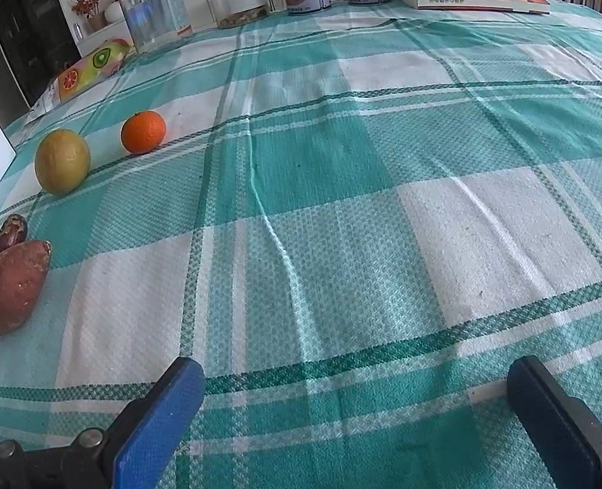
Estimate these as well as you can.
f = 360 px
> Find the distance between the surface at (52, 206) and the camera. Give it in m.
That's 0.236 meters.
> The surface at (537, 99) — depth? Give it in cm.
About 19.7 centimeters from the camera.
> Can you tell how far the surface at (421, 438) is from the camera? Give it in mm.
Somewhere near 93 millimeters.
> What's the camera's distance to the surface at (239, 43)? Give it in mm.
Around 371 millimeters.
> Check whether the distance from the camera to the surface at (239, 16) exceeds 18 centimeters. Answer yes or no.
Yes
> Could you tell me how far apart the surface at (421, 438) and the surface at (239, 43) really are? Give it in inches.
About 16.5 inches.
